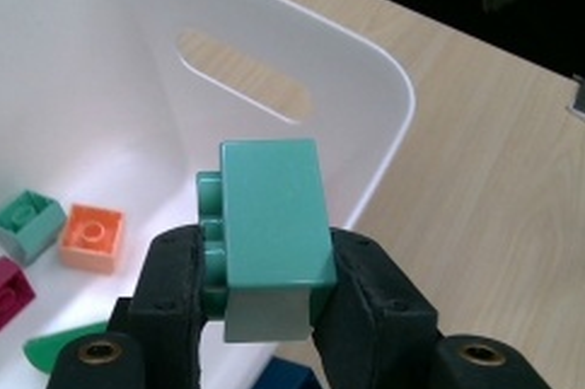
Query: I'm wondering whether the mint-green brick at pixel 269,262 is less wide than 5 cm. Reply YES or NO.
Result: YES.
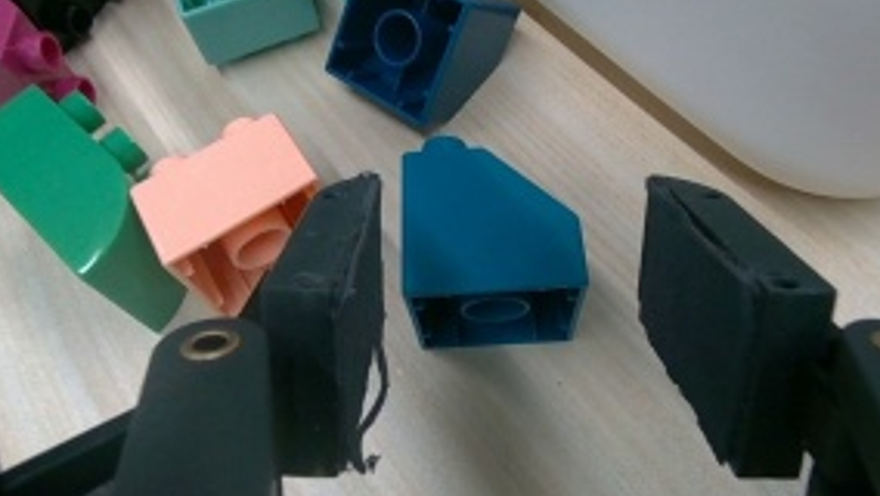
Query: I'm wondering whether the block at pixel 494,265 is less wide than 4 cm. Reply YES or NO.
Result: YES.
